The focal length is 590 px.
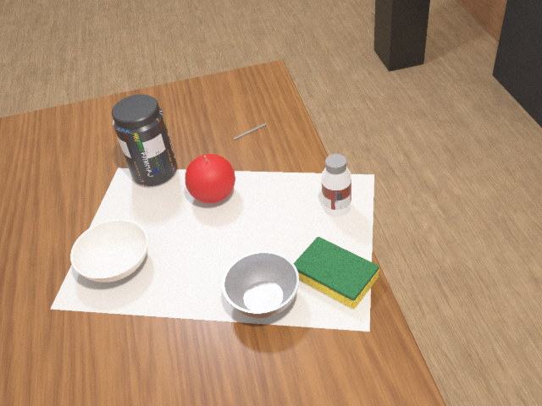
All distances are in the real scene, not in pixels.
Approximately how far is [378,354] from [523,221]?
1.102 m

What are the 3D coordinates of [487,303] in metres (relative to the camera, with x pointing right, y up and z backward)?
(0.542, -0.251, -1.473)

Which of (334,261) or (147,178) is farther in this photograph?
(147,178)

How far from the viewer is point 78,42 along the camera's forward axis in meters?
2.628

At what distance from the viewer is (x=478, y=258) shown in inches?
61.96

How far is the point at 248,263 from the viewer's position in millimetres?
808

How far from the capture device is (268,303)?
78.6 centimetres

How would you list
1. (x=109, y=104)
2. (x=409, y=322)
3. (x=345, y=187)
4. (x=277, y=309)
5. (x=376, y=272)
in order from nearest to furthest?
(x=277, y=309) < (x=376, y=272) < (x=345, y=187) < (x=109, y=104) < (x=409, y=322)

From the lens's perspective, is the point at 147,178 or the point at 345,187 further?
the point at 147,178

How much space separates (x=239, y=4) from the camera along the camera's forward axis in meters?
2.739

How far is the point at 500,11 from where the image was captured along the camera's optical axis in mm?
2237

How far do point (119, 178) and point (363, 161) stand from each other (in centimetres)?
105.3

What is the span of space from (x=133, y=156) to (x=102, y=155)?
0.147m

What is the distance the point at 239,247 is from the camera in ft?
2.840

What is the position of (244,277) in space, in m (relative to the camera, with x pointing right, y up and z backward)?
(-0.037, -0.102, -0.808)

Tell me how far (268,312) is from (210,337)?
0.089m

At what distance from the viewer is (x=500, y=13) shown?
7.334 feet
